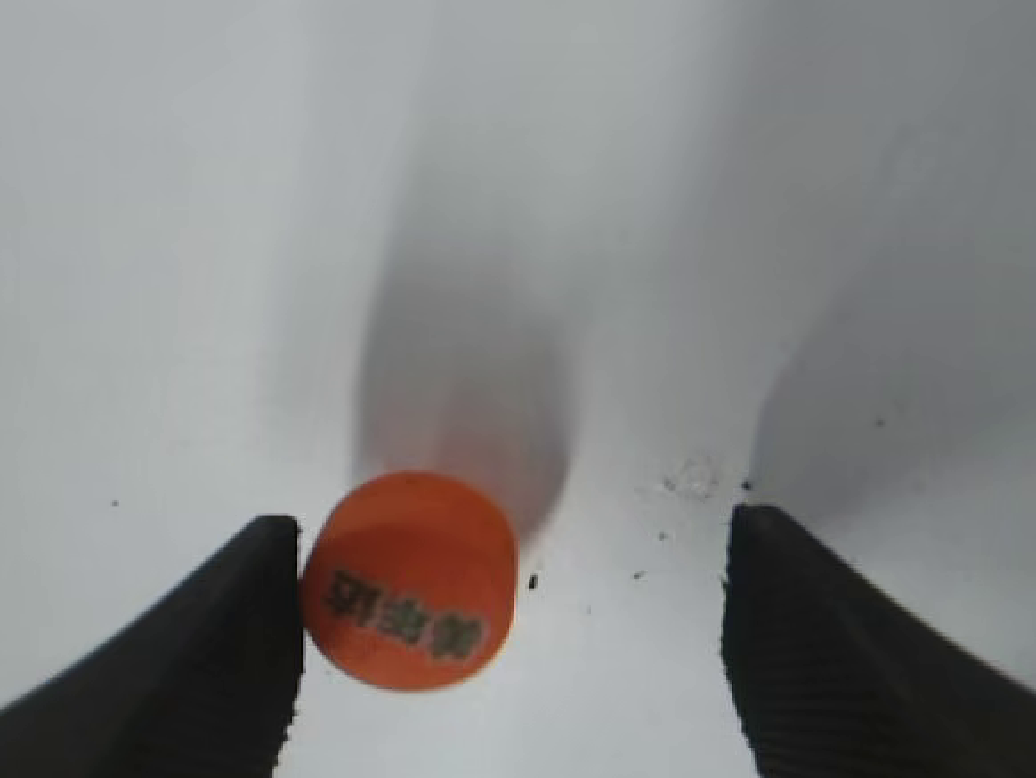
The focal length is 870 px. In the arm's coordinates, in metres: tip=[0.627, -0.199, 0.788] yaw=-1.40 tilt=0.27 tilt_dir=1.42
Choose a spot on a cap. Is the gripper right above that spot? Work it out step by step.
Cap: pixel (410, 575)
Spot straight below the gripper: (515, 580)
Offset right in the picture ~ -0.008 m
Offset up in the picture ~ 0.012 m
Picture right, in the arm's axes = (cos(yaw), sin(yaw)) = (cos(-1.40), sin(-1.40)) = (0.170, -0.985)
Picture up, in the arm's axes = (-sin(yaw), cos(yaw)) = (0.985, 0.170)
Move = offset right * picture right + offset up * picture up = -0.008 * (0.170, -0.985) + 0.012 * (0.985, 0.170) = (0.010, 0.010) m
Target = tip + move = (0.627, -0.199) + (0.010, 0.010) = (0.637, -0.189) m
Length of the move = sqrt(0.010**2 + 0.010**2) = 0.014 m
Lined up (within 0.02 m)? 0.014 < 0.02, so yes
